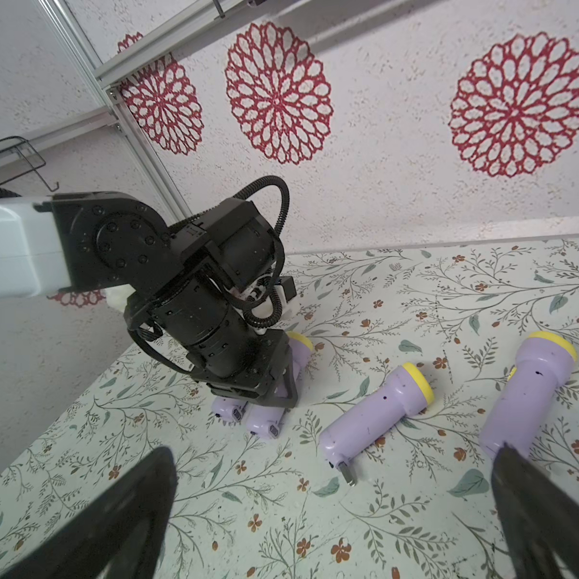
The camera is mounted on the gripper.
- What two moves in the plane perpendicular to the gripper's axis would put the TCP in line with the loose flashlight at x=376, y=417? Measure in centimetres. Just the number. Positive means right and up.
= 4.0, -16.7
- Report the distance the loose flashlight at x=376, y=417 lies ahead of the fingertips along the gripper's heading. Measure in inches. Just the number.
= 6.7
